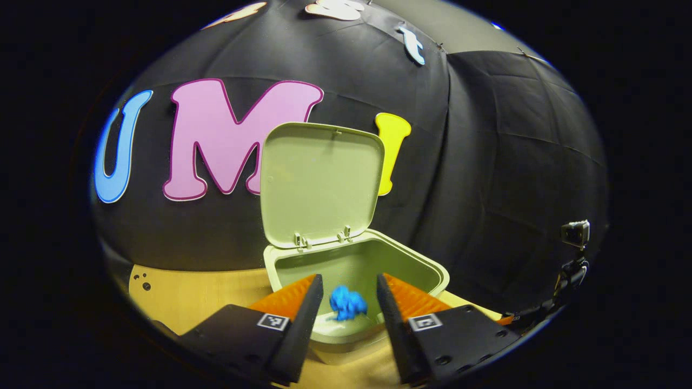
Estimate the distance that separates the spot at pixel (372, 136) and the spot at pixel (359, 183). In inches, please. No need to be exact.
3 inches.

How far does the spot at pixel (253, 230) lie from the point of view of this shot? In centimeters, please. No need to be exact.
38 centimeters.

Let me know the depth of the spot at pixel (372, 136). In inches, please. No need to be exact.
10 inches.

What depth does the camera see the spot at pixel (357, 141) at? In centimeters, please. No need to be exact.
25 centimeters.

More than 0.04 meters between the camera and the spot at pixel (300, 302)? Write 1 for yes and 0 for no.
1

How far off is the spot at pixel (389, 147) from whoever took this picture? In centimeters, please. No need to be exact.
51 centimeters.

